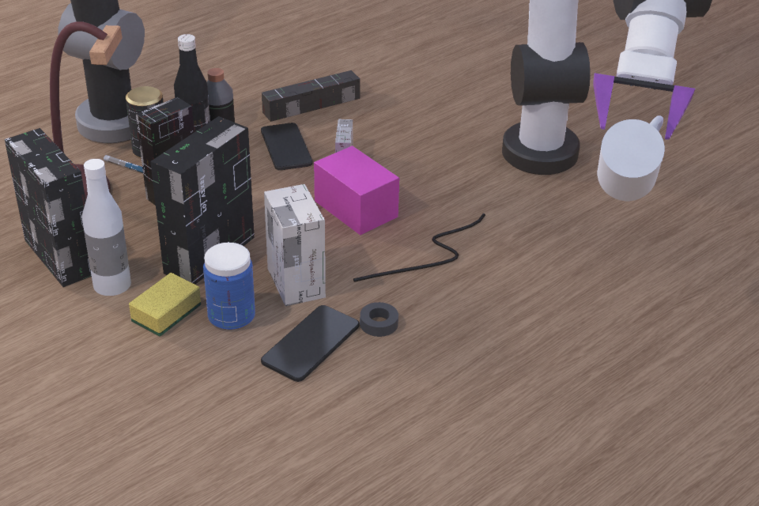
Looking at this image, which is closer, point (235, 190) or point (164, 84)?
point (235, 190)

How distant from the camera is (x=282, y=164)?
219.9cm

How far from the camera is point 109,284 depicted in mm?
1894

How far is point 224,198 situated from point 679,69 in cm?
111.4

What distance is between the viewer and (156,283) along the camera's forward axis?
1876 mm

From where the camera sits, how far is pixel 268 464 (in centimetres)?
163.4

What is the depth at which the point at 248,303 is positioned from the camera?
1831 millimetres

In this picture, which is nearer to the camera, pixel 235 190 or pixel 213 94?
pixel 235 190

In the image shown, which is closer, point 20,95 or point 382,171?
point 382,171

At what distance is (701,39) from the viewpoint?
103.75 inches

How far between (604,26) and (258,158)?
3.007ft

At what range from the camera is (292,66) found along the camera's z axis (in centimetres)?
250.5

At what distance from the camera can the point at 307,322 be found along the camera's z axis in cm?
185.5

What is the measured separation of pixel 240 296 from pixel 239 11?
1.084 metres

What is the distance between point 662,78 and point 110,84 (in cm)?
103.6

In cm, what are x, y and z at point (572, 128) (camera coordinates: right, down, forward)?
(37.5, -24.3, 233.4)

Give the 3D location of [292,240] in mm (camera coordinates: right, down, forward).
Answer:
(-132, -19, 1822)
